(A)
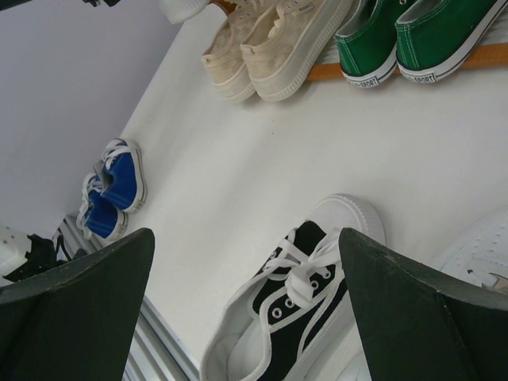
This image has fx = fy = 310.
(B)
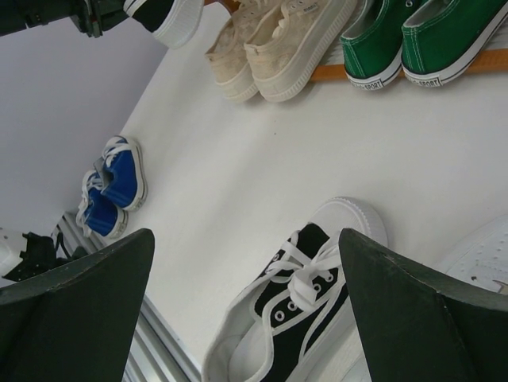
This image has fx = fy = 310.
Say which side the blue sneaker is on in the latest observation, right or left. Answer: left
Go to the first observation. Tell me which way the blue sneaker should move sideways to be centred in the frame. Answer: right
